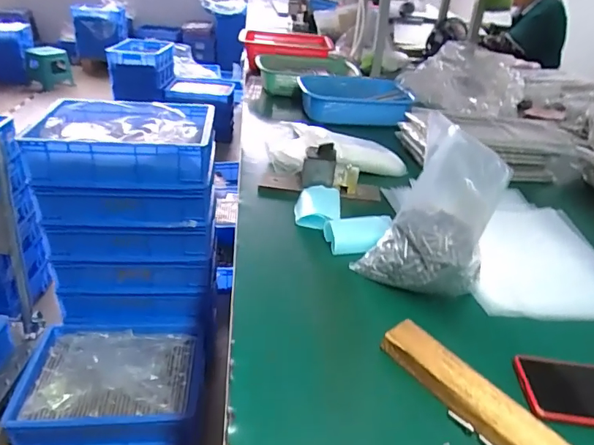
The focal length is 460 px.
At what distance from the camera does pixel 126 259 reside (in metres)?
1.14

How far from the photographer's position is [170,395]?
106.7 cm

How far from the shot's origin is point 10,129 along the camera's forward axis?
1.30m

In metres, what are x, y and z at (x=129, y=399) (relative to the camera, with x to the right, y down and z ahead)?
(-0.381, 0.402, 1.039)

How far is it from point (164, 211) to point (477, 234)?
76.5 cm

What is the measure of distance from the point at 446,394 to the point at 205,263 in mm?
831

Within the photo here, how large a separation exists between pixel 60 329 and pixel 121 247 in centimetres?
29.2

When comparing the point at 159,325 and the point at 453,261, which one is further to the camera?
the point at 159,325

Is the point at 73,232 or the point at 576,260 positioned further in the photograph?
the point at 73,232

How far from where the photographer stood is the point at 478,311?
0.57 metres

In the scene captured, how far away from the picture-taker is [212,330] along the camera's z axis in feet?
4.16

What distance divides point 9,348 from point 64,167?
51.3 cm

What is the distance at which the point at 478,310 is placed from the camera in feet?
1.89

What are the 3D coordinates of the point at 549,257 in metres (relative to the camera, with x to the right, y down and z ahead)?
(0.390, 0.054, 0.706)

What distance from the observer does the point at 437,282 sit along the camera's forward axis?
54.5 cm

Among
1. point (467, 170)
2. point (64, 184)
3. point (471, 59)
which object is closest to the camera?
point (467, 170)

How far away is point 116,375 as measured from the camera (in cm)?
107.8

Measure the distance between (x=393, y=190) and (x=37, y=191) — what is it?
0.79m

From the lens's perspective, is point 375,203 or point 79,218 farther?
point 79,218

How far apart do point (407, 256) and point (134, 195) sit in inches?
28.14

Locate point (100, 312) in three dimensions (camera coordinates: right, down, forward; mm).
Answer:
(-521, 240, 1210)

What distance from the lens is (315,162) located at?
760 millimetres

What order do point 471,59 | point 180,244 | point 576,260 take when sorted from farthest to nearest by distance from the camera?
point 471,59 → point 180,244 → point 576,260
